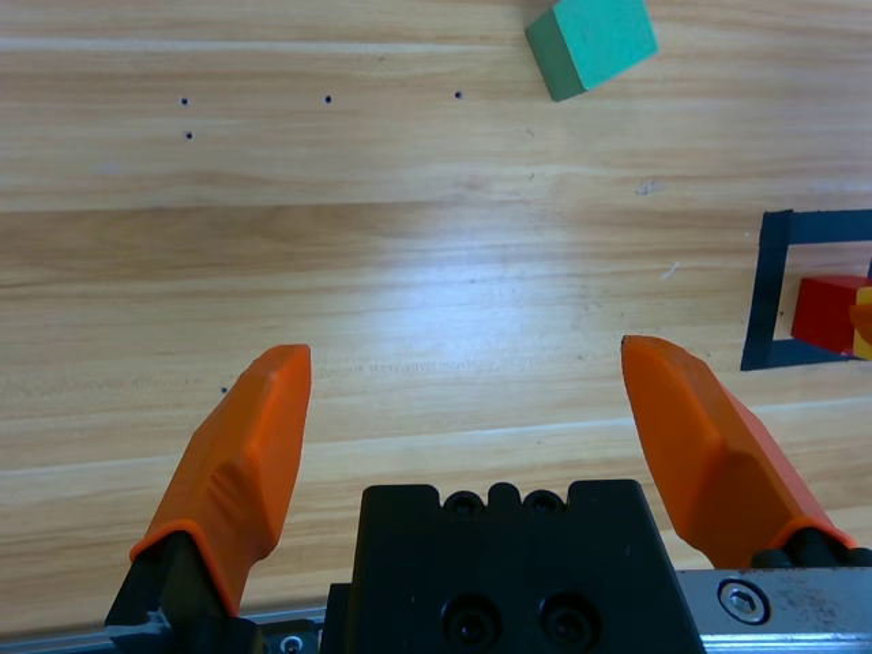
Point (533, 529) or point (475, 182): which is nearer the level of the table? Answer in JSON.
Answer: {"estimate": "point (475, 182)"}
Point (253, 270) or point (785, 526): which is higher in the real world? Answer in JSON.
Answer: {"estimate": "point (785, 526)"}
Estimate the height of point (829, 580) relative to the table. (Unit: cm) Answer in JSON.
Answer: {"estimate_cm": 24.7}
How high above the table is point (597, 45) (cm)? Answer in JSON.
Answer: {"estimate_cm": 4.1}
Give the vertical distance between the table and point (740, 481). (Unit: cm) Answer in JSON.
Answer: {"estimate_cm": 22.4}
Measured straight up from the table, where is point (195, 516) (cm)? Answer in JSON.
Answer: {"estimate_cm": 22.2}
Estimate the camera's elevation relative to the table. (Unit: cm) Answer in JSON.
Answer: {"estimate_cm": 29.7}
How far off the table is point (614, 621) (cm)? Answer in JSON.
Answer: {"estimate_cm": 25.1}
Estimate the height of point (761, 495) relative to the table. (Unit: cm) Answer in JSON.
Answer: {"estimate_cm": 22.9}
